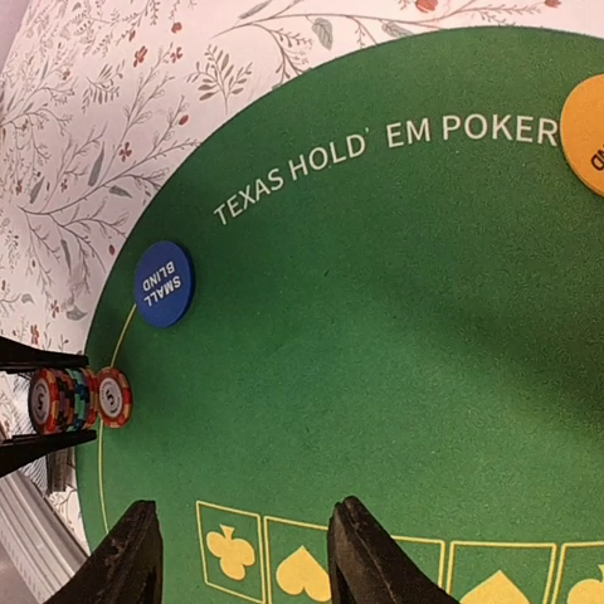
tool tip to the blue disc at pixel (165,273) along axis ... 16 cm
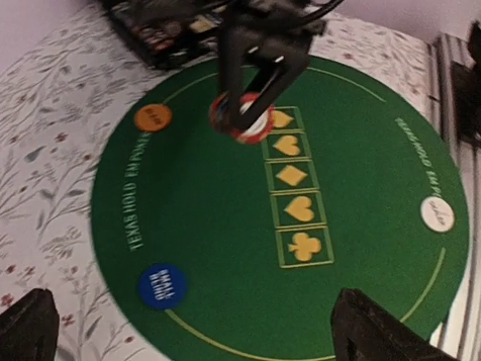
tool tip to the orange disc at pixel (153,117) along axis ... 37 cm
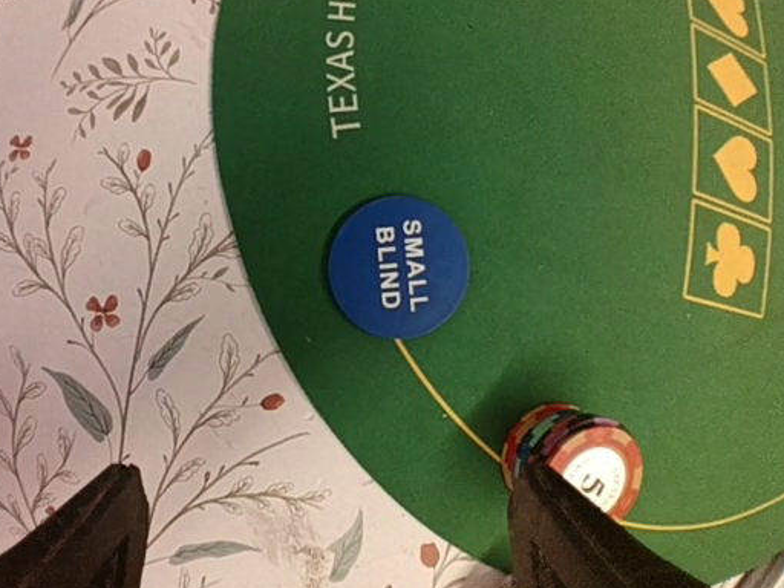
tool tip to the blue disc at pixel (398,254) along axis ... 9 cm
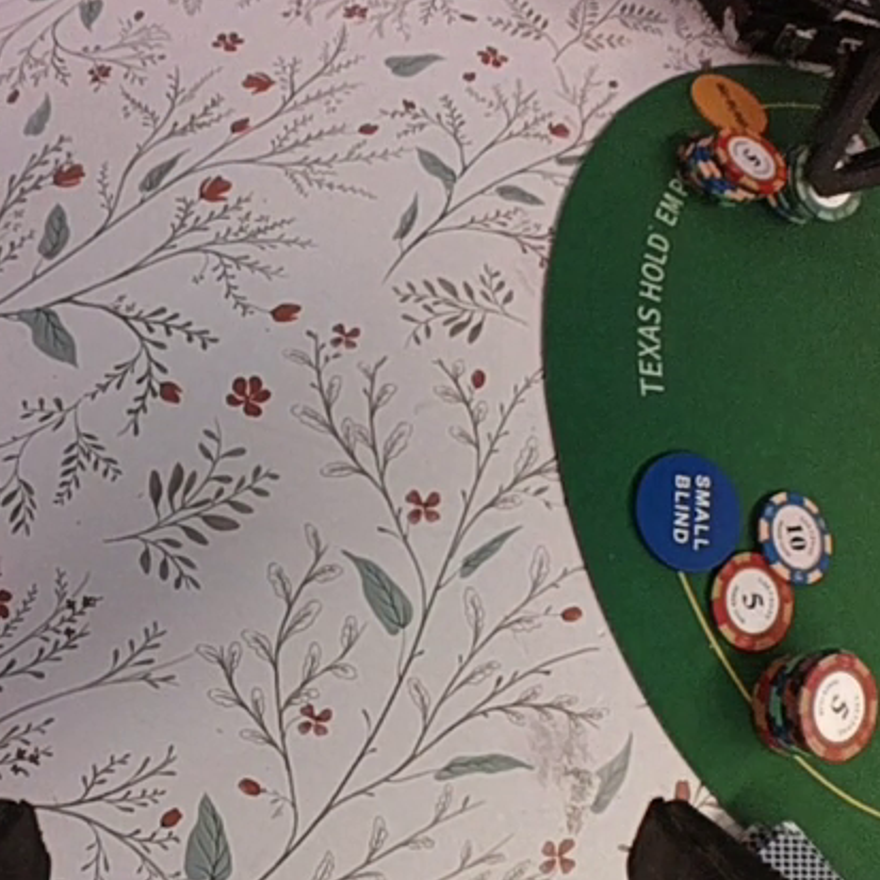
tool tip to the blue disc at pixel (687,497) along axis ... 17 cm
